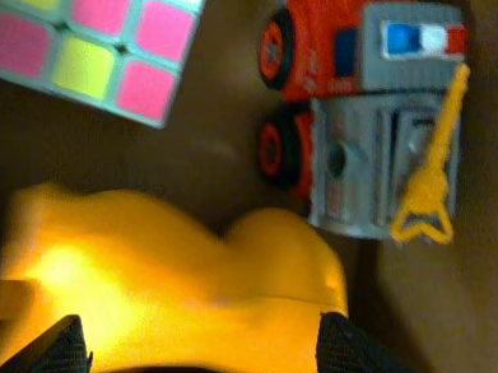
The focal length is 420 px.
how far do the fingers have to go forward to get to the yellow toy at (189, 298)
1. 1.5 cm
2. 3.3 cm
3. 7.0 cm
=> 2.
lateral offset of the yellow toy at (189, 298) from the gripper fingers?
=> left by 0.5 cm
